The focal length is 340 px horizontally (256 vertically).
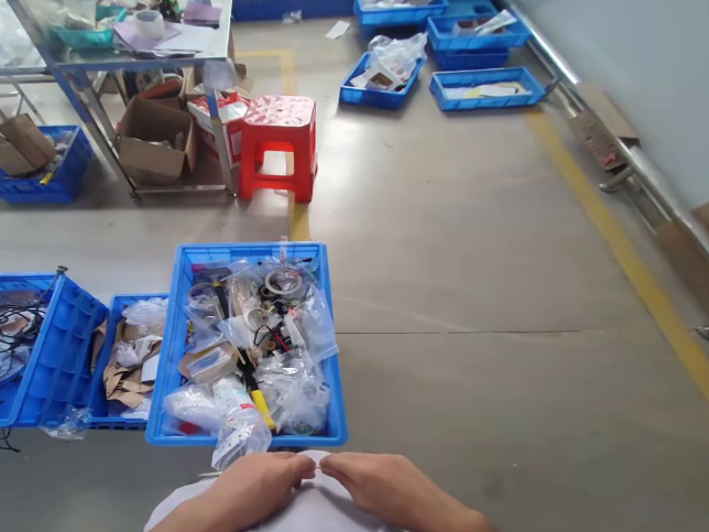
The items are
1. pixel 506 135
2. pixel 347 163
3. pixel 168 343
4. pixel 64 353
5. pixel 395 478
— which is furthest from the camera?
pixel 506 135

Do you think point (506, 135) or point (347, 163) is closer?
point (347, 163)

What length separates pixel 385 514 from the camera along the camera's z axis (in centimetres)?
30.0

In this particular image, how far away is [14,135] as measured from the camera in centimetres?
147.3

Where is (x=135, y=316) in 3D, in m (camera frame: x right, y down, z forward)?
(-0.845, 0.241, 1.172)

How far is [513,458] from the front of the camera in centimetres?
128.6

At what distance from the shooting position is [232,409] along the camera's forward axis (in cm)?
53.7

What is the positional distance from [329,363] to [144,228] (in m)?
1.629

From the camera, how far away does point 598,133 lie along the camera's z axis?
2.477 meters

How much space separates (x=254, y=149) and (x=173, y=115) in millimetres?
647

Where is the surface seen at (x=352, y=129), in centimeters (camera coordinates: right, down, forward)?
(-5.4, -107.3, 243.0)

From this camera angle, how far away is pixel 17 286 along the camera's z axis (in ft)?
3.116

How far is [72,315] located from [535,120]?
2813 millimetres

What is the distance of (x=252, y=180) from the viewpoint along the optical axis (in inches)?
71.72

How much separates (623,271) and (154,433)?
2.151m

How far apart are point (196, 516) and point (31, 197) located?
224.4cm

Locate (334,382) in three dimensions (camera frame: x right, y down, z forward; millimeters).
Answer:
(-36, 320, 696)

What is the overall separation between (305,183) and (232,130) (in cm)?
50.1

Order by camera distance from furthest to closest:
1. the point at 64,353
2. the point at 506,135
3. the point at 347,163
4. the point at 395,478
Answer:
the point at 506,135 > the point at 347,163 > the point at 64,353 > the point at 395,478

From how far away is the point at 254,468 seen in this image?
0.294 meters

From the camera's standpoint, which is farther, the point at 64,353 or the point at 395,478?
the point at 64,353

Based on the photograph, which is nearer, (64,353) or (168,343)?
(168,343)

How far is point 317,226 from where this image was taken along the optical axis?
185.0cm
